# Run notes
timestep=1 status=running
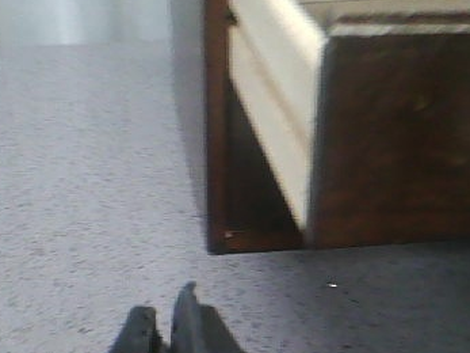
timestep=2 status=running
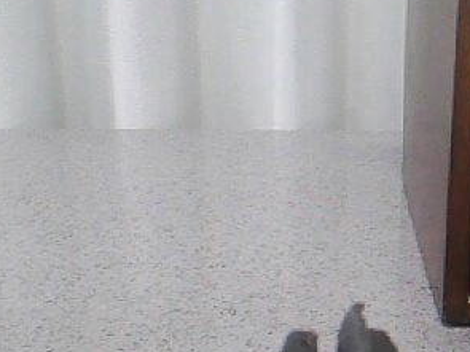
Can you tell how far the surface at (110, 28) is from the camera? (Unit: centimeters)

79.1 cm

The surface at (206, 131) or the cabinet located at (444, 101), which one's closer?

the cabinet located at (444, 101)

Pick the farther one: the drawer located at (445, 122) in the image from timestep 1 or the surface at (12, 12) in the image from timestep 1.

the surface at (12, 12) in the image from timestep 1

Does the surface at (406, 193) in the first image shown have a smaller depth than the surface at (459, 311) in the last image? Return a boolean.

true

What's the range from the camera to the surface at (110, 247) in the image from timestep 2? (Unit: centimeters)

49.3 cm

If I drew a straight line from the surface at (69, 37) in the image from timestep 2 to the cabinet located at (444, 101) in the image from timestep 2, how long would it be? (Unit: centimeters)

51.3 cm

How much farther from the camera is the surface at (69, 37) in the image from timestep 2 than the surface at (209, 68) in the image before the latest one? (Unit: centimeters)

44.8 cm

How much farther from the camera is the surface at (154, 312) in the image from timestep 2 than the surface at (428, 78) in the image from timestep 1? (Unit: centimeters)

20.4 cm

